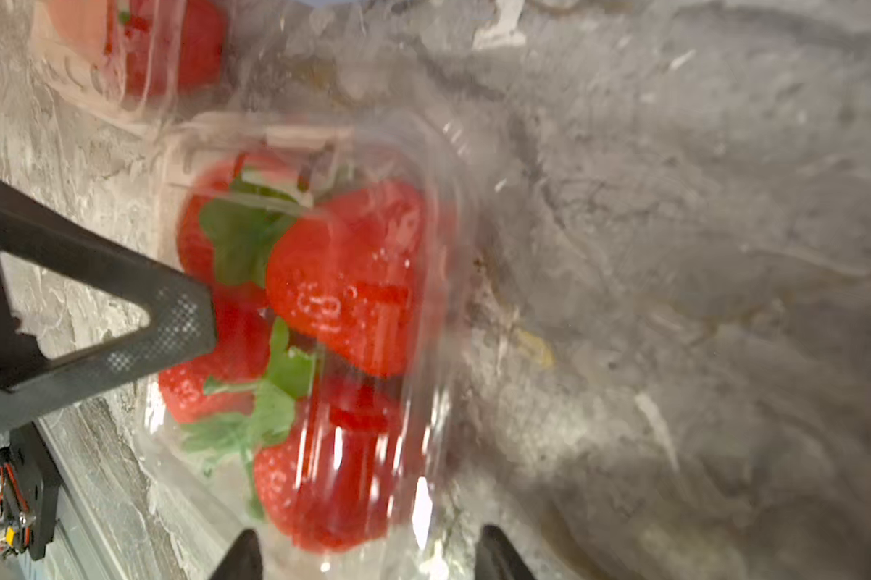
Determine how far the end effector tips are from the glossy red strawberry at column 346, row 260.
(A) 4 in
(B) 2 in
B
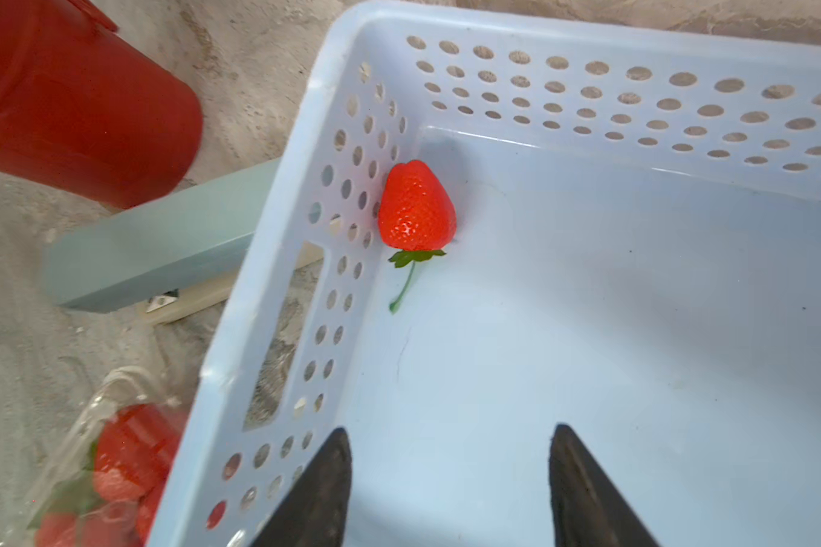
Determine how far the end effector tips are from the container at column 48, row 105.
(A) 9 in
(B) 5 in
A
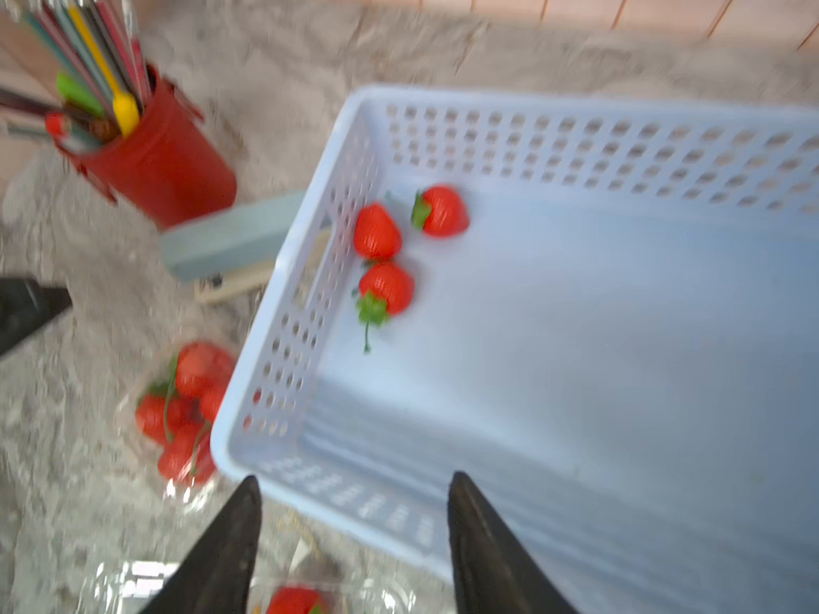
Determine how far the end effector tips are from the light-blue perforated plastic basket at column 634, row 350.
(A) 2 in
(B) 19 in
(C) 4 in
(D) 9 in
D
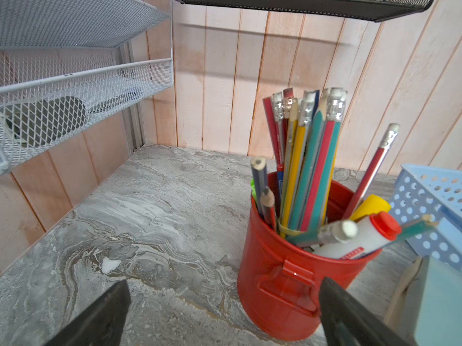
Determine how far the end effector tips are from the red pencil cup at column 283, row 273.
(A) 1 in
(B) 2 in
B
